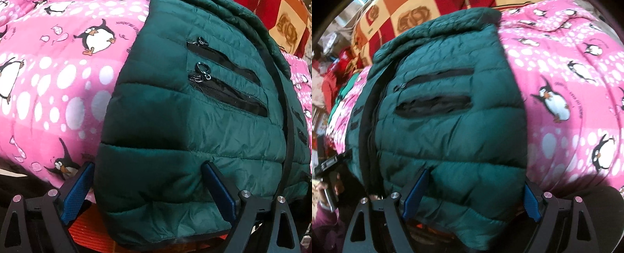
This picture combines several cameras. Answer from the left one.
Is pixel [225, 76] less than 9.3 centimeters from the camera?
No.

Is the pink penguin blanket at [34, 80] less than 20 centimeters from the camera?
Yes.

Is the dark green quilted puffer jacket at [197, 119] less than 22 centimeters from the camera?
Yes.

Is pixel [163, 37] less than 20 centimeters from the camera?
Yes.

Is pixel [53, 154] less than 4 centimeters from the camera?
No.

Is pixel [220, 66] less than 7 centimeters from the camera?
No.

